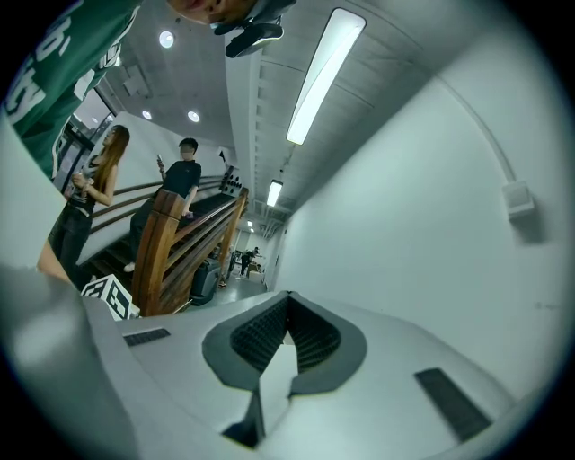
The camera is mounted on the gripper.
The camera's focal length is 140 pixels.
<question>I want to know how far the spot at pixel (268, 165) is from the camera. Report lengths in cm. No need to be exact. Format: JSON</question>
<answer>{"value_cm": 227}</answer>
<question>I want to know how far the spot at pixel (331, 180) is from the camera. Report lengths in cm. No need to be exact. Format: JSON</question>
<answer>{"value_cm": 154}</answer>
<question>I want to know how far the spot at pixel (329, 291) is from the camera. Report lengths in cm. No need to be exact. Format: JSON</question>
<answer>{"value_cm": 91}</answer>
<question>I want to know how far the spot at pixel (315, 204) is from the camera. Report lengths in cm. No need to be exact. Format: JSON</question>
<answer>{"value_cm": 186}</answer>
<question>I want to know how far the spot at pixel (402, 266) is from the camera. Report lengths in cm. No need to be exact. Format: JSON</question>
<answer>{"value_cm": 45}</answer>
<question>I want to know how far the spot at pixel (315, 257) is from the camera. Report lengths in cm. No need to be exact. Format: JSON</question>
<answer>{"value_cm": 134}</answer>
